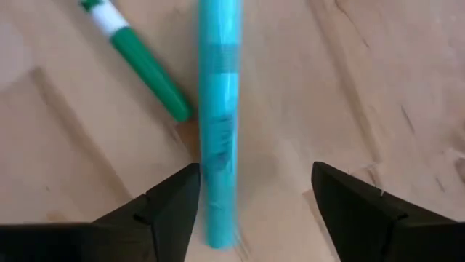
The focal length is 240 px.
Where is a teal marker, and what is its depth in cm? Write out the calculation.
Location: (220, 124)
Opposite edges: (199, 124), (237, 124)
Span in pixels = 237 - 199 = 38 px
True span: about 1.7 cm
Depth = focal length * true span / span in pixels = 240 * 1.7 / 38 = 10.7 cm
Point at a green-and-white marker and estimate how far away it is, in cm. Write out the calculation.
Location: (142, 62)
Opposite edges: (129, 64), (148, 48)
Span in pixels = sqrt((148 - 129)^2 + (64 - 48)^2) = 25 px
True span: about 1.2 cm
Depth = focal length * true span / span in pixels = 240 * 1.2 / 25 = 11.5 cm
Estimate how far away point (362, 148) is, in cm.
12.0
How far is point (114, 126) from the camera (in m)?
0.12
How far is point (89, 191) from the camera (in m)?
0.13
